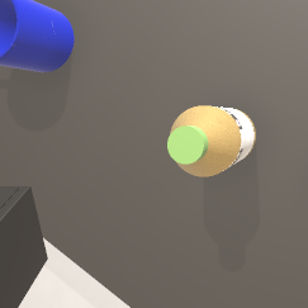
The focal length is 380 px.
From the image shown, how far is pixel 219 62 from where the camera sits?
1.448 feet

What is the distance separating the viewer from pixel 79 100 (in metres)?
0.522

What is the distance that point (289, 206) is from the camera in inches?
16.70

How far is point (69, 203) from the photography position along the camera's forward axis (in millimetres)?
540

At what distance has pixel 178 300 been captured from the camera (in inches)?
19.32
